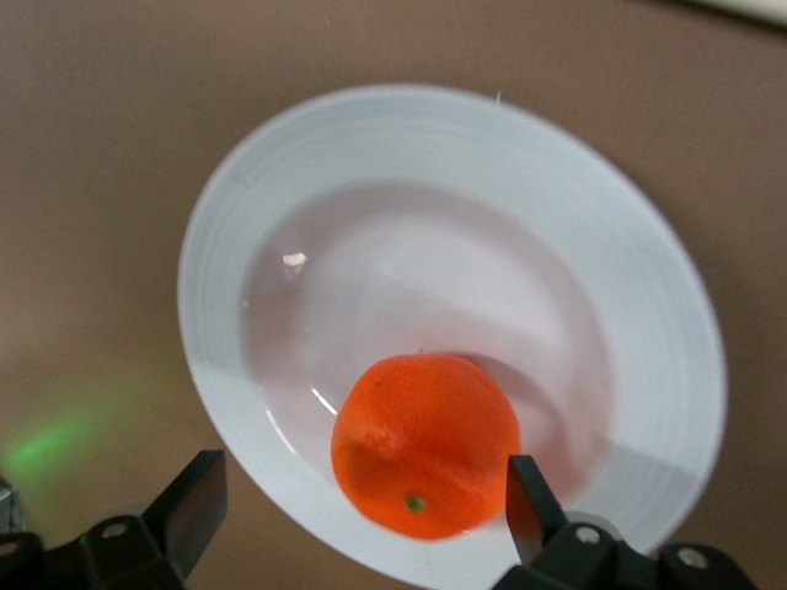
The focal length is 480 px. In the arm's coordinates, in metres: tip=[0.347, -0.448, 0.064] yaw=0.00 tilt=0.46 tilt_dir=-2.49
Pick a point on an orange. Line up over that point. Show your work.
Orange: pixel (424, 446)
Going straight down, the gripper lands at: (367, 480)
Gap right in the picture: about 0.020 m
Gap up in the picture: about 0.017 m
Picture right, in the arm's axes = (cos(yaw), sin(yaw)) = (cos(0.00), sin(0.00)) = (1.000, 0.000)
Picture up, in the arm's axes = (-sin(yaw), cos(yaw)) = (0.000, 1.000)
Move = gap right * picture right + gap up * picture up = 0.020 * (1.000, 0.000) + 0.017 * (0.000, 1.000) = (0.020, 0.017) m
Target = tip + move = (0.347, -0.448) + (0.020, 0.017) = (0.367, -0.431) m
Distance to move = sqrt(0.020^2 + 0.017^2) = 0.026 m
Lined up before the move (within 0.02 m)? 0.026 >= 0.02, so no
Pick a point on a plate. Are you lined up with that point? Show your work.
Plate: pixel (294, 161)
Going straight down, the gripper lands at: (367, 480)
Gap right in the picture: about -0.044 m
Gap up in the picture: about 0.103 m
Picture right, in the arm's axes = (cos(yaw), sin(yaw)) = (cos(0.00), sin(0.00)) = (1.000, 0.000)
Picture up, in the arm's axes = (-sin(yaw), cos(yaw)) = (0.000, 1.000)
Move = gap right * picture right + gap up * picture up = -0.044 * (1.000, 0.000) + 0.103 * (0.000, 1.000) = (-0.044, 0.103) m
Target = tip + move = (0.347, -0.448) + (-0.044, 0.103) = (0.303, -0.345) m
Distance to move = sqrt((-0.044)^2 + 0.103^2) = 0.112 m
Lined up (within 0.02 m)? 0.112 >= 0.02, so no
